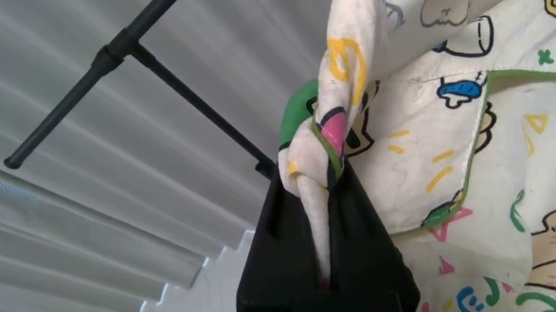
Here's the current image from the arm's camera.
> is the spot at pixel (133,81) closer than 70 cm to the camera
Nope
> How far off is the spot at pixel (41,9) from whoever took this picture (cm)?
90.9 cm
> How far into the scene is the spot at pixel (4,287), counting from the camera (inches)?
62.9 in
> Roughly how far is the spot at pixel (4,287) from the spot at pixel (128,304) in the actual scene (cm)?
64.5 cm
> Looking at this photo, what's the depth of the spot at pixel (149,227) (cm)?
154.9 cm
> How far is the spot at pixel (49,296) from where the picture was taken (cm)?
172.3 cm
